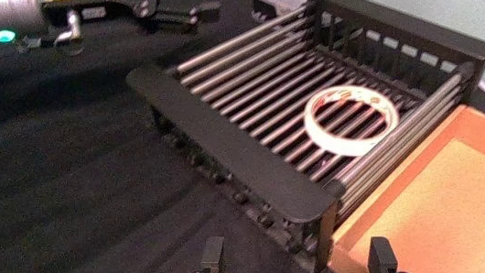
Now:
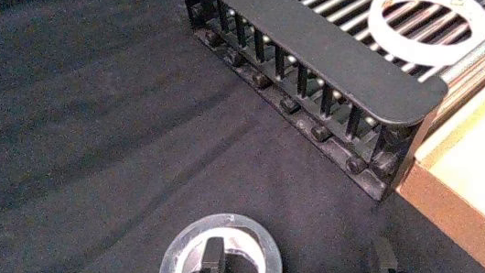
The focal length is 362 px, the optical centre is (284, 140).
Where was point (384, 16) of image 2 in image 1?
[317, 115]
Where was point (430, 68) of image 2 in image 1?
[352, 160]
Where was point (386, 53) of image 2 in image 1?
[318, 148]
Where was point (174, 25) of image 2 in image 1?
[145, 130]
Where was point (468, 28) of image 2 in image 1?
[383, 122]
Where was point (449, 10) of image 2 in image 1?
[369, 106]
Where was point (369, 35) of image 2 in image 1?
[304, 132]
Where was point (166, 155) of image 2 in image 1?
[137, 249]
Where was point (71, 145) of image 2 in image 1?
[54, 245]
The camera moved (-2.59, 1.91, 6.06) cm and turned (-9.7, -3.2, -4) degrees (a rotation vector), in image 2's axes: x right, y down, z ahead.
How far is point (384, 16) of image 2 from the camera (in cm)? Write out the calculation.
Same point in image 1: (317, 115)
Lens distortion: small
With the camera's turn undone = (317, 115) rotated by (9.7, 3.2, 4) degrees = (343, 55)
Disparity in x = 343 - 384 = -41 px
Pixels from centre = 343 - 284 = 59 px
Depth = (focal length * move right - pixels from centre * move ahead) / disparity = (362 * (-2.59) - 59 * 6.06) / (-41) = (-937.58 - 357.54) / (-41) = -1295.12 / (-41) = 31.6 cm
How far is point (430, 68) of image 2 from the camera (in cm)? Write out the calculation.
Same point in image 1: (352, 160)
Lens distortion: small
With the camera's turn undone = (352, 160) rotated by (9.7, 3.2, 4) degrees = (374, 104)
Disparity in x = 374 - 430 = -56 px
Pixels from centre = 374 - 284 = 90 px
Depth = (focal length * move right - pixels from centre * move ahead) / disparity = (362 * (-2.59) - 90 * 6.06) / (-56) = (-937.58 - 545.4) / (-56) = -1482.98 / (-56) = 26.5 cm
